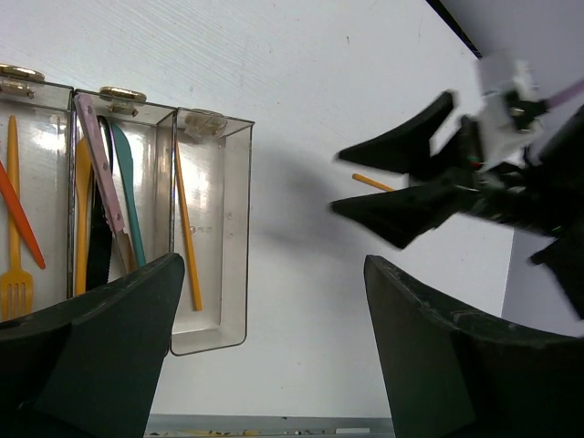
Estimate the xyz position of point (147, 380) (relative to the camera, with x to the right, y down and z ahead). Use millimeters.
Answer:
(-44, 51, 114)

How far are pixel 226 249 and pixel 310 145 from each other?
0.594ft

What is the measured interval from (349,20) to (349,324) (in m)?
0.442

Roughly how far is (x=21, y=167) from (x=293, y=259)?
30.5 cm

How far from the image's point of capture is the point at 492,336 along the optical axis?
0.216 feet

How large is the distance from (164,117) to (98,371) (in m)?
0.294

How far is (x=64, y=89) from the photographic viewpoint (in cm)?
27.2

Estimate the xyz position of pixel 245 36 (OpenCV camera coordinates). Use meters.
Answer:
(-0.047, -0.222, 0.424)

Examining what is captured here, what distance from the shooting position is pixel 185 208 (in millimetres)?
383

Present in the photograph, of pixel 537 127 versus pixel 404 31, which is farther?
pixel 404 31

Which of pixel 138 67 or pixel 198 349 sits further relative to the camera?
pixel 198 349

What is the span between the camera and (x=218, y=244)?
1.345 feet

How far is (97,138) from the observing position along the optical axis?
0.288m

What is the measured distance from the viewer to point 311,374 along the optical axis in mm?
489

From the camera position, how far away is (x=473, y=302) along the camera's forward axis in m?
0.718

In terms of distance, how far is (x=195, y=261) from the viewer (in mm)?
395

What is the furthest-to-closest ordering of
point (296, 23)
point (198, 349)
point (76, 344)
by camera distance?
point (296, 23)
point (198, 349)
point (76, 344)
